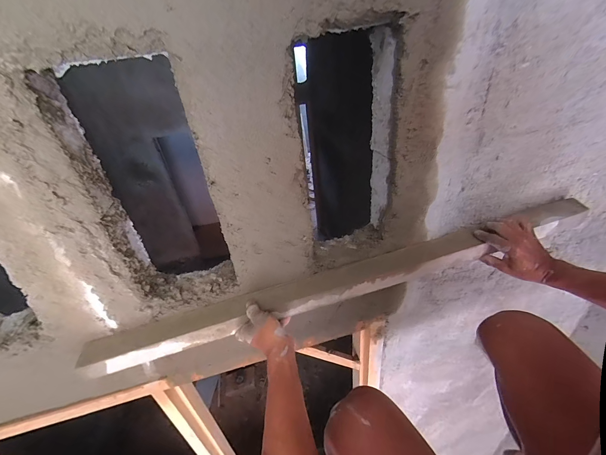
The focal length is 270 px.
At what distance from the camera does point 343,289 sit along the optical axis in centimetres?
53.0

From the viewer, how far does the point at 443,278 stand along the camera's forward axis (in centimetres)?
71.0

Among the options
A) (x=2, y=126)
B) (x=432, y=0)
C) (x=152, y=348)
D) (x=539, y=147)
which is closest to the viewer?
(x=2, y=126)

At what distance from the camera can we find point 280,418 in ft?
1.166

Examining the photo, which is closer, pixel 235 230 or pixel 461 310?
pixel 235 230

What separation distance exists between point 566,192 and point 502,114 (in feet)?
1.109

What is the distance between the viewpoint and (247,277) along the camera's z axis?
52.8 centimetres

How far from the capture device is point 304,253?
53.4 cm

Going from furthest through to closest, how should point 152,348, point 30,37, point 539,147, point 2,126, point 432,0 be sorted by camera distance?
point 539,147 → point 152,348 → point 432,0 → point 2,126 → point 30,37

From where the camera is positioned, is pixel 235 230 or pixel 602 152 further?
pixel 602 152

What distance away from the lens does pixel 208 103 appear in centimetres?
36.3

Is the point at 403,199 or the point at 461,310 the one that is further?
the point at 461,310

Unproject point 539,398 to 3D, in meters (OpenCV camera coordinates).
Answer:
(0.317, 0.229, 0.366)

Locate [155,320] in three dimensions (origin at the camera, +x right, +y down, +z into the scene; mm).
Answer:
(-283, 178, 522)

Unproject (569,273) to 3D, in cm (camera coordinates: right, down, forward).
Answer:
(47.7, 8.3, 48.9)

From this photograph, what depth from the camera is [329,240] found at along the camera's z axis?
24.94 inches

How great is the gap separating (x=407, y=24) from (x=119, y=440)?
2314 millimetres

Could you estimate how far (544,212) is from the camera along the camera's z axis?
2.047ft

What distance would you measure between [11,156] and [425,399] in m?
1.352

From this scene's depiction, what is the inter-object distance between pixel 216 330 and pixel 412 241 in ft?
1.437

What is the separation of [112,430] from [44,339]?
5.260 feet

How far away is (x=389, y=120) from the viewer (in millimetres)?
467

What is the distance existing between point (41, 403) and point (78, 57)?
68.1 centimetres
